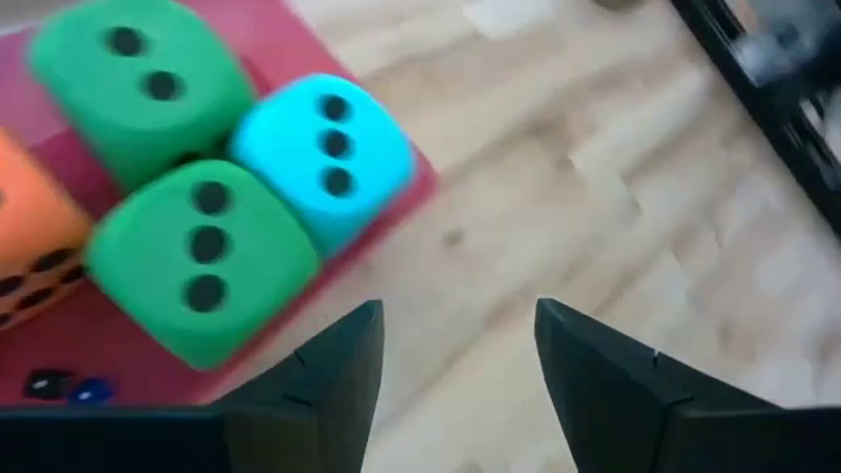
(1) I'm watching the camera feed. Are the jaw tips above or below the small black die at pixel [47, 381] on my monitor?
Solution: Above
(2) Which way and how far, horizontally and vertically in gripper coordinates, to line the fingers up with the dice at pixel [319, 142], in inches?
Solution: Left 2.5 in, up 1.1 in
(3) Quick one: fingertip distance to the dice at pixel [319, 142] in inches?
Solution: 5.7 in
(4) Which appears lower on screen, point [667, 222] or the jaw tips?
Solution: The jaw tips
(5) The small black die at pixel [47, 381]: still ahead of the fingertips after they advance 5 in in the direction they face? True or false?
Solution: False
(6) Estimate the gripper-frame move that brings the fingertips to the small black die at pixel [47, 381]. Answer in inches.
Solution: Left 7.8 in, down 3.3 in, forward 3.0 in
